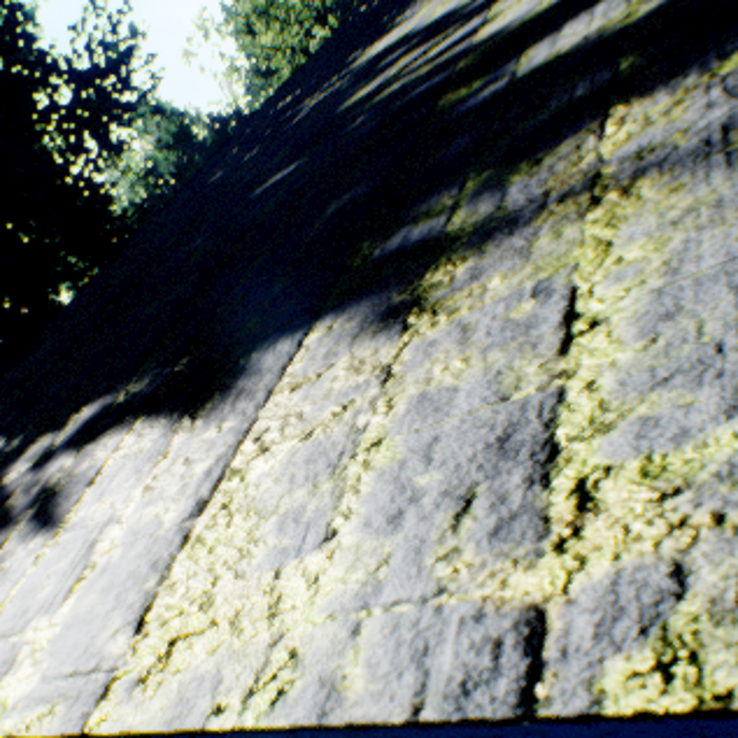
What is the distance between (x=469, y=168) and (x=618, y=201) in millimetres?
745

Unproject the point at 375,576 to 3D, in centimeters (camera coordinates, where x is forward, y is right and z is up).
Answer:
(90, 1, -26)

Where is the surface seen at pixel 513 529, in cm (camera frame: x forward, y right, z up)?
(82, 15, -18)

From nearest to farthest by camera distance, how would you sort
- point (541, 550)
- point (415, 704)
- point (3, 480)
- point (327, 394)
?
point (415, 704) < point (541, 550) < point (327, 394) < point (3, 480)

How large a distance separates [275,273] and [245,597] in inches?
62.7

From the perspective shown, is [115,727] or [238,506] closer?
[115,727]

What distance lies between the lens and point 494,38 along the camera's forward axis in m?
3.15

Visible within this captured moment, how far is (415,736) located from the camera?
713mm

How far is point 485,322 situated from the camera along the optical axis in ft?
4.11

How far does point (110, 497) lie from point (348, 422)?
0.83 m

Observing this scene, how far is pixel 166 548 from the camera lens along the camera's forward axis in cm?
135

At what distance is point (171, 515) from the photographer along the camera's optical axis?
1.45m

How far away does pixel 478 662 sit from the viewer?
703 millimetres

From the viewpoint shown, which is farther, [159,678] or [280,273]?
[280,273]

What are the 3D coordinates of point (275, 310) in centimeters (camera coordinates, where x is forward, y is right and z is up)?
(214, -28, 16)

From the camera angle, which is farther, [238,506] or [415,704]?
[238,506]

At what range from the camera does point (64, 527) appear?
72.6 inches

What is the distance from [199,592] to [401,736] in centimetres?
51

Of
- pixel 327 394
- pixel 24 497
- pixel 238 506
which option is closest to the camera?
pixel 238 506

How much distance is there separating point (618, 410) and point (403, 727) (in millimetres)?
421

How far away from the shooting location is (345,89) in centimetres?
544

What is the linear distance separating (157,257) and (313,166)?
6.70 feet

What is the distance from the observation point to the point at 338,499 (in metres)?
1.10
